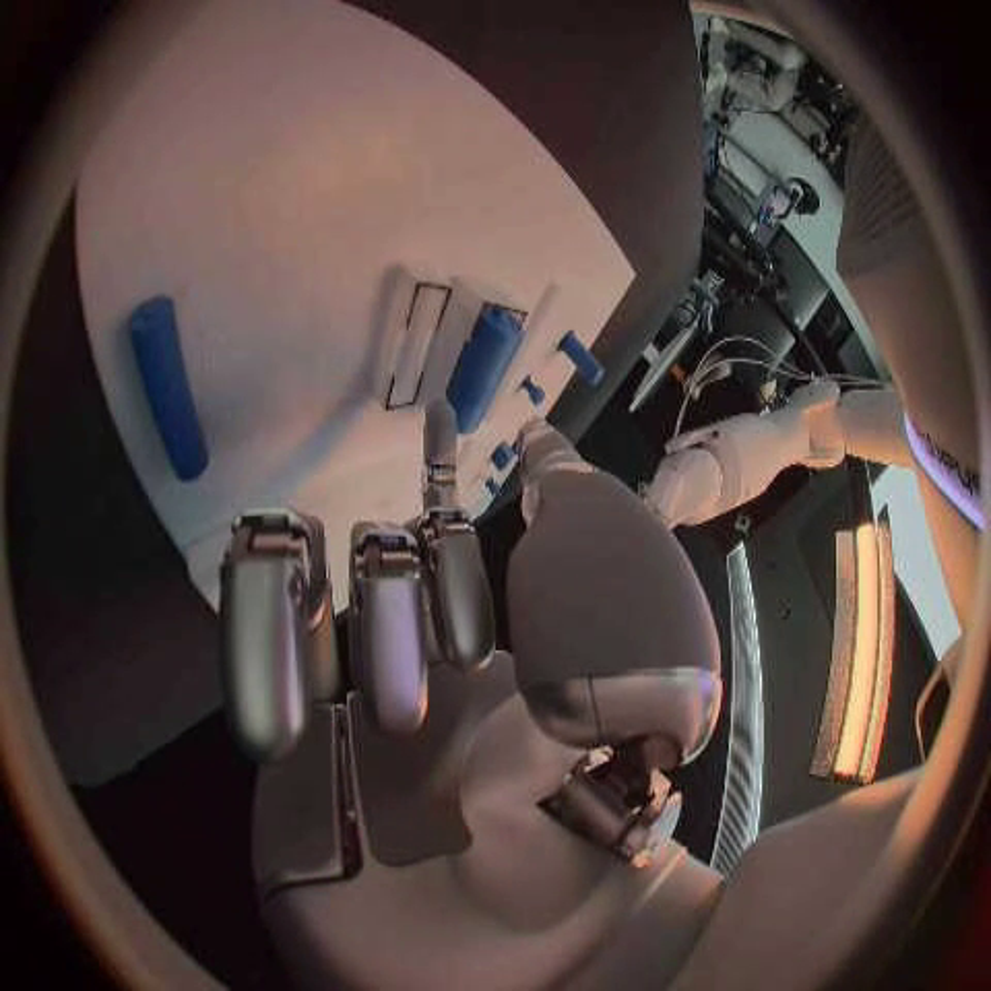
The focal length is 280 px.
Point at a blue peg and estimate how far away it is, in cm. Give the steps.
Pixel: (486, 366)
Edges: (459, 358), (502, 379)
Size in pixels = √((502 - 459)² + (379 - 358)²) = 48 px
True size ≈ 2.5 cm
Depth = focal length × true size / size in pixels = 280 × 2.5 / 48 = 14.6 cm
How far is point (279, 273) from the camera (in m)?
0.06
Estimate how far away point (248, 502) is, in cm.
10.8
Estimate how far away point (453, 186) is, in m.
0.08
